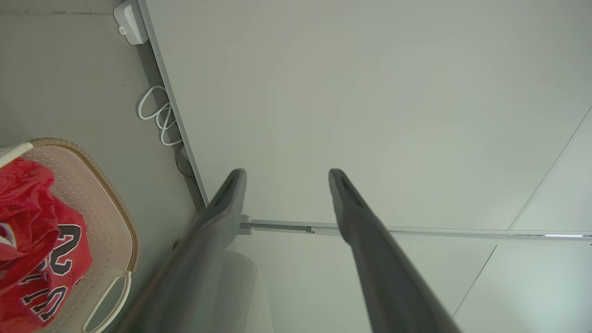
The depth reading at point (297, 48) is 561 mm.
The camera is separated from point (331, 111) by 642 mm.
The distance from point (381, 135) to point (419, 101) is 135 mm.
